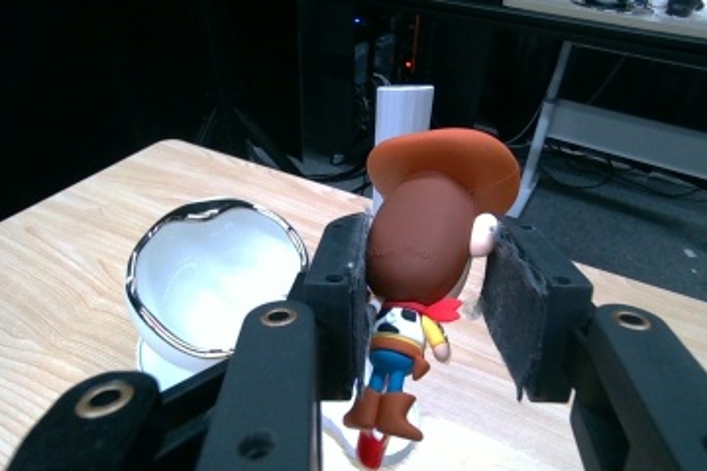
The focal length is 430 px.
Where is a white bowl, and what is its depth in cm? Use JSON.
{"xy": [217, 261], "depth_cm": 35.6}
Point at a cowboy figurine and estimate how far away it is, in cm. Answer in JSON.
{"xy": [442, 171], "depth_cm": 11.0}
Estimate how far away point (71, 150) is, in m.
1.073
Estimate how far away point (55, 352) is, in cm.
35.7
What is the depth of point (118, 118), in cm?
117.8
